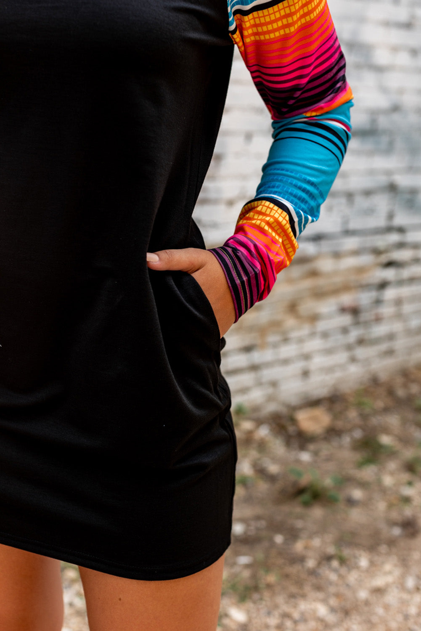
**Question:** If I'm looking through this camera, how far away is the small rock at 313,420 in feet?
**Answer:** 6.9ft.

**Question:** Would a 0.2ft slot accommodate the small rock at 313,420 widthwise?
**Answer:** No.

